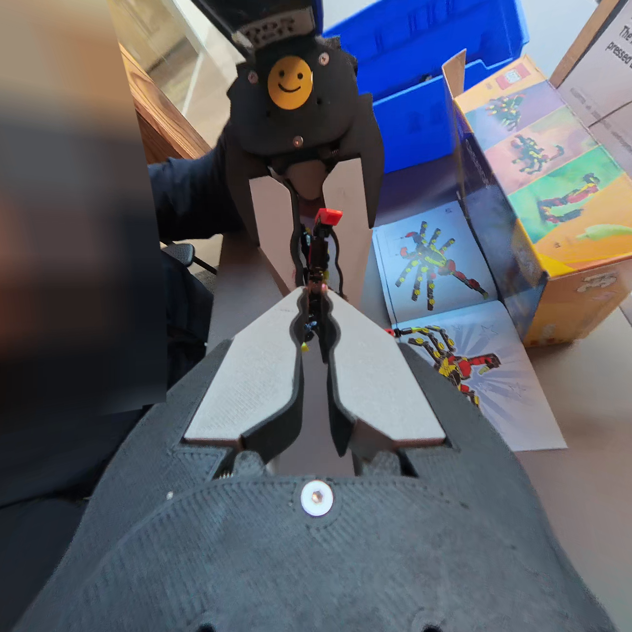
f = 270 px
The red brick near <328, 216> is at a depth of five inches.
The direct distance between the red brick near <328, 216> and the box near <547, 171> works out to five inches.
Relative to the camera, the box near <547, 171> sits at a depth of six inches.
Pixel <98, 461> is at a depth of twelve inches.
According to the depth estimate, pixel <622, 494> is seven inches from the camera.
